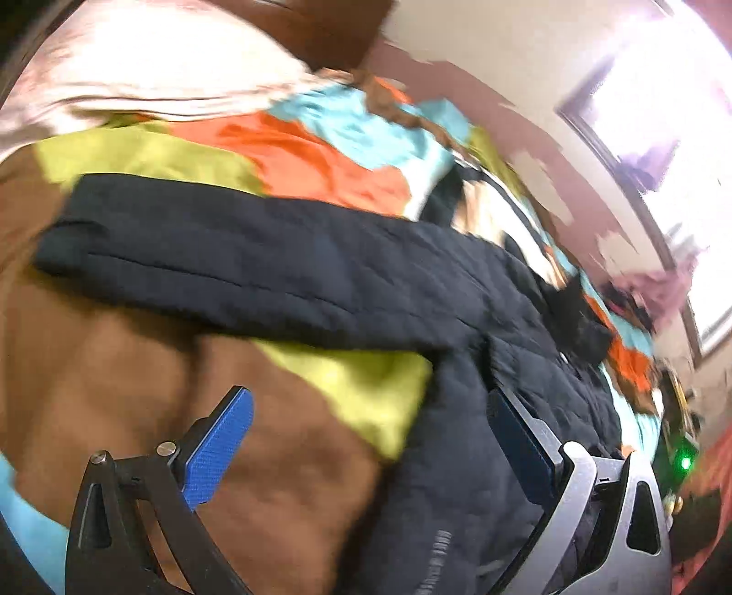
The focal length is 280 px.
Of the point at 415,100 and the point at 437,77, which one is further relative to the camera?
the point at 415,100

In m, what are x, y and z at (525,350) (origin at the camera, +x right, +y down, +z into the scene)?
(0.190, 0.052, 0.296)

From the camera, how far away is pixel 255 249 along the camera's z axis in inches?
6.67

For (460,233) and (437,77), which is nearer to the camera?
(460,233)

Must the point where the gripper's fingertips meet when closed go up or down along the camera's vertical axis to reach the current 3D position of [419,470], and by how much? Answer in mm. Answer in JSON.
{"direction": "down", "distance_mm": 71}

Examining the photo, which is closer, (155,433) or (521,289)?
(155,433)

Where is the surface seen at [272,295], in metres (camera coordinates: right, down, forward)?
(-0.057, -0.007, 0.162)

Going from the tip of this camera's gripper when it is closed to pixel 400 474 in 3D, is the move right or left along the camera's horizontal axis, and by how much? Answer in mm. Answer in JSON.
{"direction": "right", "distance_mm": 22}

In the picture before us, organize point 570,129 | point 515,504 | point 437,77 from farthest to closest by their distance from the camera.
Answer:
point 437,77, point 570,129, point 515,504

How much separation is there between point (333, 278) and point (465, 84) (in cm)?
124.3

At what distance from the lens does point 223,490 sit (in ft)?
0.32

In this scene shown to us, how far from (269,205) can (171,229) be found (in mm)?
84

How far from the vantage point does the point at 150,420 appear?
94 millimetres

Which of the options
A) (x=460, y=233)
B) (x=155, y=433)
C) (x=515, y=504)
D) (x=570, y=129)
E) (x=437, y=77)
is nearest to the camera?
(x=155, y=433)

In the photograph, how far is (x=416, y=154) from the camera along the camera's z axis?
43.5 cm

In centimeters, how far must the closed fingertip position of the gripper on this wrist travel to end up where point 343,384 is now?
4.7

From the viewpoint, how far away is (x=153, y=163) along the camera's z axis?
180mm

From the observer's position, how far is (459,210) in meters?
0.43

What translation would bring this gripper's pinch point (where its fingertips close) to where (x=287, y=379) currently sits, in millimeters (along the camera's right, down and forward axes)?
(-43, 4, 14)

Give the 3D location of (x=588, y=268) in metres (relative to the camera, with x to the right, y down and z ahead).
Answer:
(1.067, -0.189, 1.034)

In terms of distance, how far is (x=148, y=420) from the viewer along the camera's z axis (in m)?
0.09

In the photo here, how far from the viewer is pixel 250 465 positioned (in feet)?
0.36

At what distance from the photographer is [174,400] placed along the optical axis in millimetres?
106

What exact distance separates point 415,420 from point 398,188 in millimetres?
312

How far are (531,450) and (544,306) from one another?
41.0 cm

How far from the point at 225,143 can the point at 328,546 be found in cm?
39.5

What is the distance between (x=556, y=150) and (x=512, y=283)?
1.00 m
